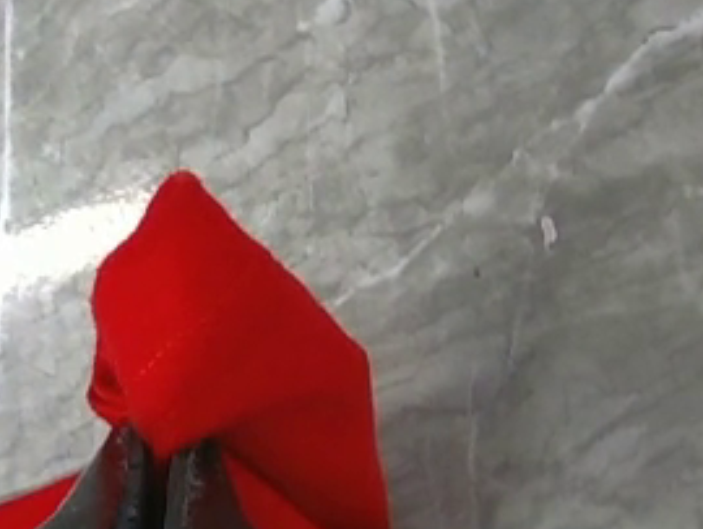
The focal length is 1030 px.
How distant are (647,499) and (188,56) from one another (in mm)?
174

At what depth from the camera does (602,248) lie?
0.28 m

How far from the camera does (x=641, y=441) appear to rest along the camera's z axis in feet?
0.93

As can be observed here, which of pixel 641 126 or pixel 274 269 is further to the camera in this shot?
pixel 641 126

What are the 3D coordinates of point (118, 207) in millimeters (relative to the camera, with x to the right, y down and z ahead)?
(-67, -17, 292)

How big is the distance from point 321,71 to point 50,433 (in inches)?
5.17

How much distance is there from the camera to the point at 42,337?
0.967 feet

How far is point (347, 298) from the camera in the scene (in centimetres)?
28.8

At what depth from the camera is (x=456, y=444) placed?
0.29 m

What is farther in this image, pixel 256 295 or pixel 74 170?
pixel 74 170

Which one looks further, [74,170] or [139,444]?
[74,170]

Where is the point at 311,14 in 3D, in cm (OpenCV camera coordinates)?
(-1.2, -6.8, 28.6)

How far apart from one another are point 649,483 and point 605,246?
6.4 cm

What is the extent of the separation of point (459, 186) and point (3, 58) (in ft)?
0.45

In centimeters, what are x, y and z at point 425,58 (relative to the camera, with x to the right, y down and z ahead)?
(1.9, -5.5, 28.4)

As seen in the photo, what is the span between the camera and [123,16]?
29.0cm

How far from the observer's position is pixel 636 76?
0.28 metres

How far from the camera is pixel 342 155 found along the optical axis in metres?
0.29

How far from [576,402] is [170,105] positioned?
138mm

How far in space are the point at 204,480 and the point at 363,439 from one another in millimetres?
57

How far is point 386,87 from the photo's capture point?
0.936ft
